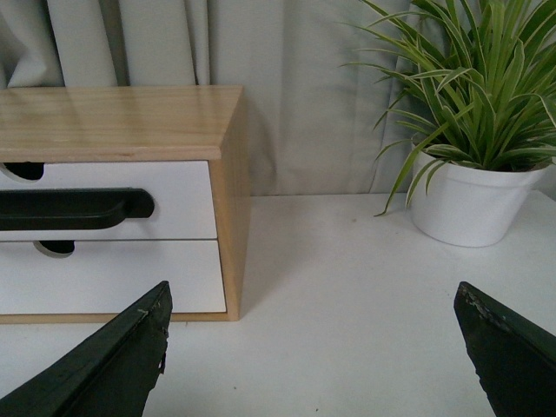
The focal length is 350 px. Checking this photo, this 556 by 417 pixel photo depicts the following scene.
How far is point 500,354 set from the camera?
0.268 feet

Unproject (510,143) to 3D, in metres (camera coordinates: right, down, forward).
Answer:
(0.294, -0.088, 0.434)

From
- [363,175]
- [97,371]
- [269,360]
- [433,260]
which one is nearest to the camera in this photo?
[97,371]

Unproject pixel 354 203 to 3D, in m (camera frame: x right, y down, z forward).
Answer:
(0.132, -0.016, 0.597)

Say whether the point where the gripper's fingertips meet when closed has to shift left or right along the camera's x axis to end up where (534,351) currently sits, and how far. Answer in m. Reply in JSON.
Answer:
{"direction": "right", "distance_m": 0.046}

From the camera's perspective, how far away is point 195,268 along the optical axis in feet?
1.107

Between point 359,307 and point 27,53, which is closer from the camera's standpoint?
point 359,307

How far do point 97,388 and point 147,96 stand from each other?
1.457ft

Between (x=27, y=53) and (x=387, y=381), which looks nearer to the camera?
(x=387, y=381)

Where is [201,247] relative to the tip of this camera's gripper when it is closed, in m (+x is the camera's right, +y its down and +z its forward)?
(-0.079, 0.010, 0.224)

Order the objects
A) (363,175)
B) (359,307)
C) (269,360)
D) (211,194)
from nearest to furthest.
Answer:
(211,194), (269,360), (359,307), (363,175)

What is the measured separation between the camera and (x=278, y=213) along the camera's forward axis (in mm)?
579

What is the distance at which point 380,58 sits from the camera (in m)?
0.500

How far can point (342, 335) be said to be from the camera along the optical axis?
0.368 metres

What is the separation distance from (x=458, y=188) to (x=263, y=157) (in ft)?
0.976

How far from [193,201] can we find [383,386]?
24.3 centimetres

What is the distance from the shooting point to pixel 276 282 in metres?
0.439

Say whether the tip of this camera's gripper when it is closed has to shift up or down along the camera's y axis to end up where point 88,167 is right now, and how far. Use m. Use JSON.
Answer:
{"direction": "up", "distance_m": 0.060}

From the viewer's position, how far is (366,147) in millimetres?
574

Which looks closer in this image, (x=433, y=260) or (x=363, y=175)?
(x=433, y=260)

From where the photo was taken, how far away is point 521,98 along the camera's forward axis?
0.381 m

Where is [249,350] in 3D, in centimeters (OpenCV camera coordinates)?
(-2.9, 14.1, 35.4)

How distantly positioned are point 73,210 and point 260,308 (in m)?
0.220

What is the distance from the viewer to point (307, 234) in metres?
0.526

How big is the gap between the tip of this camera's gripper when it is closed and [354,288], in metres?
0.346

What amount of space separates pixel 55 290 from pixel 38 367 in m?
0.074

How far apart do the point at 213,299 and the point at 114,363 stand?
29.9 centimetres
